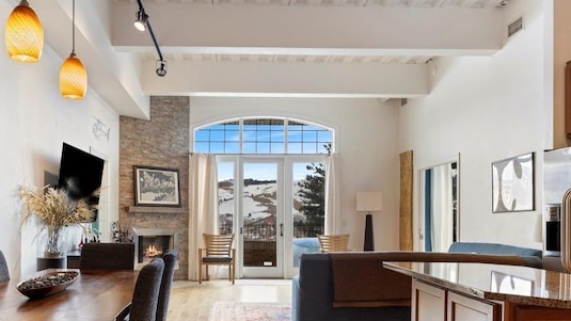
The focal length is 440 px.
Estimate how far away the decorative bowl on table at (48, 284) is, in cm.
214.3
